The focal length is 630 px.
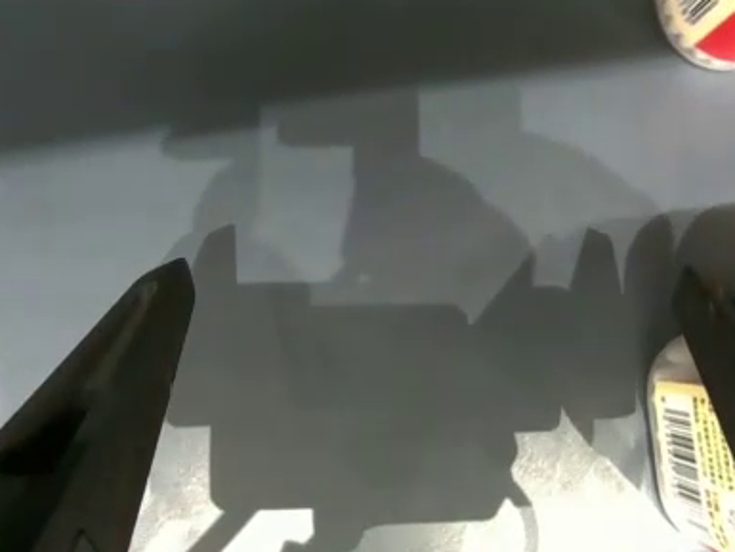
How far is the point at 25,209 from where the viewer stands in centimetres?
15.7

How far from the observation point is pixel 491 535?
0.510ft

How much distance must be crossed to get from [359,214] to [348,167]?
13mm

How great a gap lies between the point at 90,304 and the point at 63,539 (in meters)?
0.09

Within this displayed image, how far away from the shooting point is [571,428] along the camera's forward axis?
0.16m

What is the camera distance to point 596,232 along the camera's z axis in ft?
0.54

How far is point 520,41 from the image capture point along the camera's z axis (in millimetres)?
170

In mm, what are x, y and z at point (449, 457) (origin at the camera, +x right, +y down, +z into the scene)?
(20, 45, 155)

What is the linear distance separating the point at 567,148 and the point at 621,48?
3.3cm

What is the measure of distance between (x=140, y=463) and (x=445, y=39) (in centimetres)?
12.9

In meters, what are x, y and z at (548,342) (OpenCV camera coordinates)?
(0.047, 0.017, 0.161)

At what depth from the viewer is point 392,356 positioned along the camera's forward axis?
0.16 m

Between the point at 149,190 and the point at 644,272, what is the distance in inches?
5.14

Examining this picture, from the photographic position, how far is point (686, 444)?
14.6 centimetres

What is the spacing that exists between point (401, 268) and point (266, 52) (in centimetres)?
6.6

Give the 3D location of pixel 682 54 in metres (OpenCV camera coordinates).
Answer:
(0.086, -0.061, 0.171)

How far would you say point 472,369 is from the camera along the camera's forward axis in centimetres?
15.8

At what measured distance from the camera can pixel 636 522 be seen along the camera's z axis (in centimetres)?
16.1
